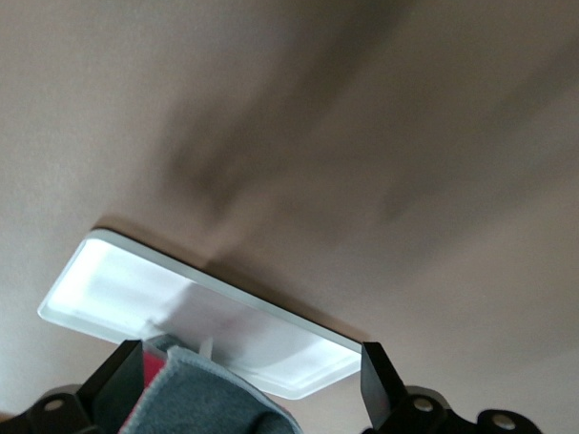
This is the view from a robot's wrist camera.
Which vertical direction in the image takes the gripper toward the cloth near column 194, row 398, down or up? down
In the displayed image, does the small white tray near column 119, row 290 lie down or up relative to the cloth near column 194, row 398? up
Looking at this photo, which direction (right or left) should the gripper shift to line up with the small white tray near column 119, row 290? left
